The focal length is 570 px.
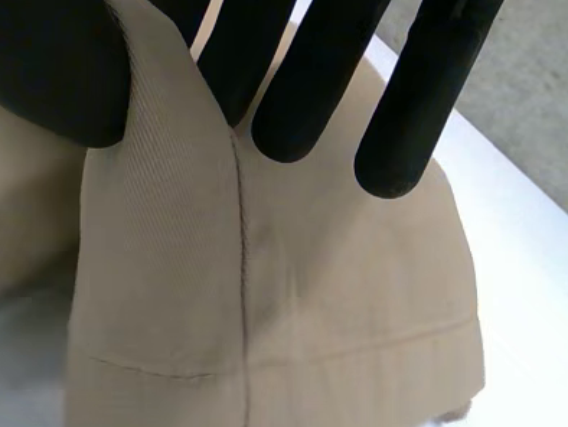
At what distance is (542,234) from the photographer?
48.9 cm

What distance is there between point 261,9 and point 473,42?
4.7 centimetres

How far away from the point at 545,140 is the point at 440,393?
0.392m

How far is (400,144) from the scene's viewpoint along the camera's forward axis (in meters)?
0.124

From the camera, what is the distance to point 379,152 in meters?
0.126

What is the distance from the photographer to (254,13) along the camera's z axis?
13.1cm

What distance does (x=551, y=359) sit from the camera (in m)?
0.352

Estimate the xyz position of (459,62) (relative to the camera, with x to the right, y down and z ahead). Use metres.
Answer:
(0.036, -0.031, 0.121)

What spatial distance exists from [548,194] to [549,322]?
0.790 feet

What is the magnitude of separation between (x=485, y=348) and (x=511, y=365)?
0.017 metres

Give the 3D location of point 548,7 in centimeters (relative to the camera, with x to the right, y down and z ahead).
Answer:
(23.8, -18.7, 53.5)

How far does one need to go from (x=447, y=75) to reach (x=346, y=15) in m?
0.025

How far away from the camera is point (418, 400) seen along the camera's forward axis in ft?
0.816

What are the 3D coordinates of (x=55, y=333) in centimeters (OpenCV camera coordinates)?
(-7.2, 3.8, 17.3)

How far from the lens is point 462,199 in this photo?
440 mm

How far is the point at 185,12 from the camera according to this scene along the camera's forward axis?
12.8 centimetres

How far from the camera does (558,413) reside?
318 millimetres
